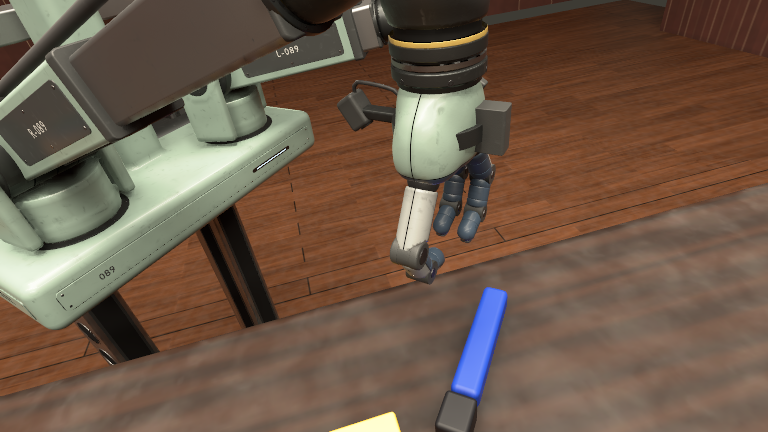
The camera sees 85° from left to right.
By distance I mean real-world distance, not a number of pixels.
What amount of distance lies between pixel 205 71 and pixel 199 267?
84.04 inches

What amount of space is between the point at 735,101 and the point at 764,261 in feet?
11.385

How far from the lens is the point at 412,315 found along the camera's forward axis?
1.549 ft

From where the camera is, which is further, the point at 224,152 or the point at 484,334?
the point at 224,152

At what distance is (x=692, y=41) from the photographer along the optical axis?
4.212m

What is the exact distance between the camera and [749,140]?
2628mm

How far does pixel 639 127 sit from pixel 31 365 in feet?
12.118

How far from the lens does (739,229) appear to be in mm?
524

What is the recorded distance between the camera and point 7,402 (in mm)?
439

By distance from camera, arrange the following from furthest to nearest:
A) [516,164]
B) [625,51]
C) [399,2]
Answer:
[625,51]
[516,164]
[399,2]

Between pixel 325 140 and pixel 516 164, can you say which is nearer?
pixel 516 164

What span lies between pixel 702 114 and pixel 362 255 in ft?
8.702

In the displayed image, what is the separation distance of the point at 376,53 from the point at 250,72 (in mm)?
4699

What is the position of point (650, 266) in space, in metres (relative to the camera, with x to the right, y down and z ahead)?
(0.311, 0.059, 0.491)

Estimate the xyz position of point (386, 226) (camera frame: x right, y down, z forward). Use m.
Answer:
(0.014, 0.058, 2.334)

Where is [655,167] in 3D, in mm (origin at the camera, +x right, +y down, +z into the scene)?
(1614, -288, 2504)

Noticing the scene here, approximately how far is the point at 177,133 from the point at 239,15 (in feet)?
2.374

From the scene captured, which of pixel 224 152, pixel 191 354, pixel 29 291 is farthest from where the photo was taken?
pixel 224 152

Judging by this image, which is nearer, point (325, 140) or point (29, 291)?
point (29, 291)

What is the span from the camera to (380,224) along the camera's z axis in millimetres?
2355

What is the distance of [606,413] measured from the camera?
362 millimetres

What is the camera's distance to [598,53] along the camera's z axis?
13.899 feet

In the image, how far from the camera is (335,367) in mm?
429
